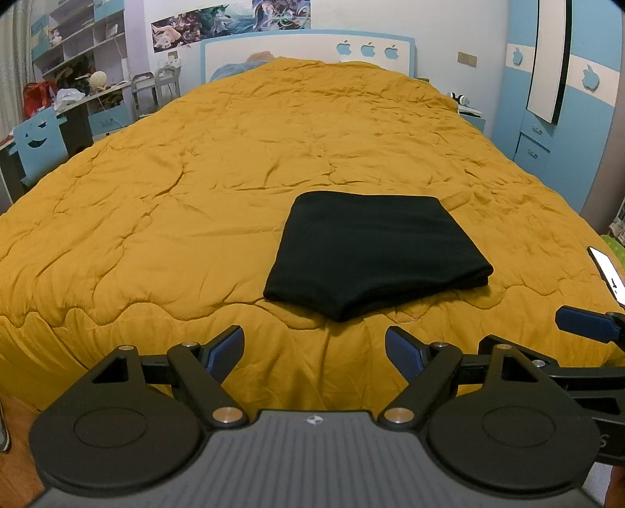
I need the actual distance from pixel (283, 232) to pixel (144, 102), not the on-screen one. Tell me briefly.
My estimate is 2.0 m.
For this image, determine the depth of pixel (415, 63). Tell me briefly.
Roughly 1.7 m from the viewpoint.
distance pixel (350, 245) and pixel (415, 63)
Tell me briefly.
roughly 2.1 m
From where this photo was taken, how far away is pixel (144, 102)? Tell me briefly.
Maybe 1.6 m.
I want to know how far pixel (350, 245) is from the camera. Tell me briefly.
Roughly 0.3 m.
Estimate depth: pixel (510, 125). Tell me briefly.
Estimated at 1.7 m.
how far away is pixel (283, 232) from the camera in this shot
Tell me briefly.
About 0.3 m from the camera.
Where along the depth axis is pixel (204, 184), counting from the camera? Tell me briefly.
Maybe 0.5 m.
